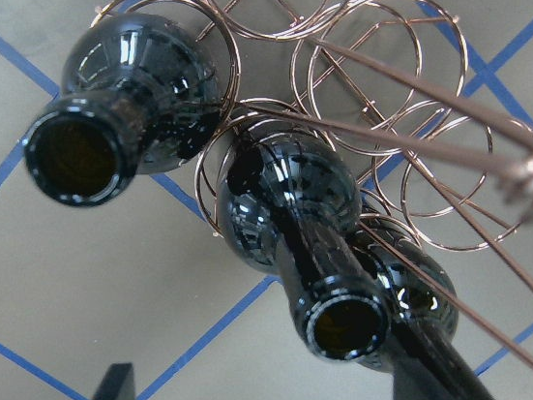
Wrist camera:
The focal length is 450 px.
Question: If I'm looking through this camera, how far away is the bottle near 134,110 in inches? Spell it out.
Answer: Five inches.

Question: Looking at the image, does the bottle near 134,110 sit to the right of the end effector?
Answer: No.

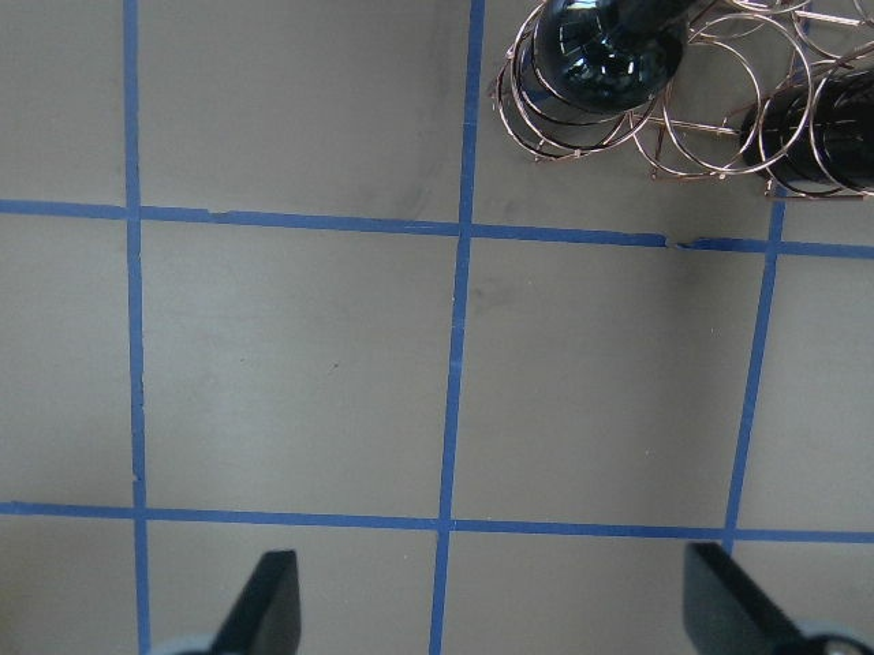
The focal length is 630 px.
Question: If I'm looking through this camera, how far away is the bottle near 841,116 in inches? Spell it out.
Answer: Thirteen inches.

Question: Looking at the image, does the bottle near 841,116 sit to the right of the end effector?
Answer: Yes.

